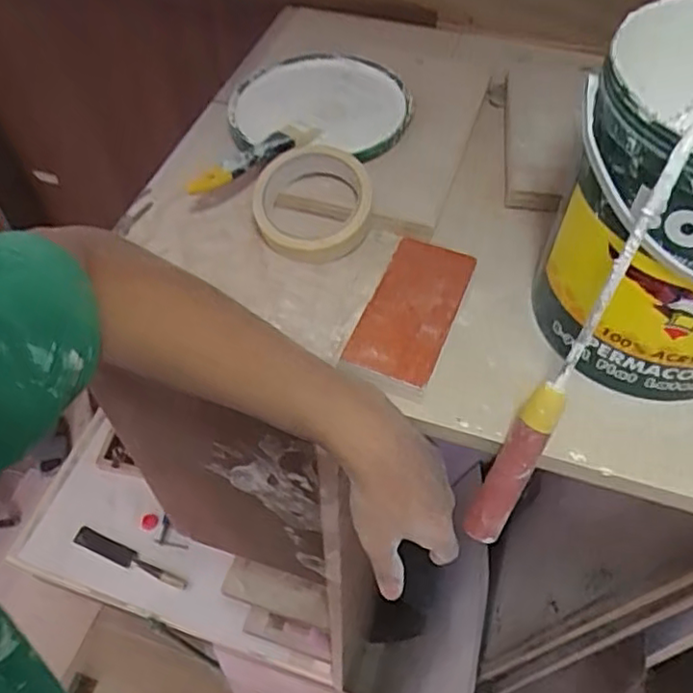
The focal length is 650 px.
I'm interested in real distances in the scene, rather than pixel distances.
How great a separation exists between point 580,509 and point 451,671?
564 millimetres

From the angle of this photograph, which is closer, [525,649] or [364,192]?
[364,192]

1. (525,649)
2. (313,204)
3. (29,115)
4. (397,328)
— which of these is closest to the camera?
(397,328)

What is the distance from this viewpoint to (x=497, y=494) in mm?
435

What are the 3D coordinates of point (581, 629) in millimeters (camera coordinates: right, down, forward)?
(369, 444, 1011)

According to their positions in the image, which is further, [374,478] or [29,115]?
[29,115]

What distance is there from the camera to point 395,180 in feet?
1.88

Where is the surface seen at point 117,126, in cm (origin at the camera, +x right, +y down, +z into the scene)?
(-37.7, -36.3, 106.5)

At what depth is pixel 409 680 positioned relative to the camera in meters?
1.68

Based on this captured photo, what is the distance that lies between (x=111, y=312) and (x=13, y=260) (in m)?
0.08

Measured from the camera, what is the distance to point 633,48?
430 mm

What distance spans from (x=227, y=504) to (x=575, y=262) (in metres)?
0.44

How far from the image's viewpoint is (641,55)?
448mm

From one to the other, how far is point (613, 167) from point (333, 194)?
0.23m

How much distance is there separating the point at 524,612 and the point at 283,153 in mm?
1264

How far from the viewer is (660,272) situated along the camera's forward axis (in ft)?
1.21

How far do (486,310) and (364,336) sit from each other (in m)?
0.10

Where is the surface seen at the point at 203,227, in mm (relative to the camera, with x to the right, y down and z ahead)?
(-119, -99, 537)

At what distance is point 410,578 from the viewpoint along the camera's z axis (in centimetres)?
175.6

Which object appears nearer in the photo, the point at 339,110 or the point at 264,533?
the point at 339,110

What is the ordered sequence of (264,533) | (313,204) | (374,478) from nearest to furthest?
(374,478) < (313,204) < (264,533)

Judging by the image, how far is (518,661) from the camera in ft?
4.26

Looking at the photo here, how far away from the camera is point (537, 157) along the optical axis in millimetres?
566
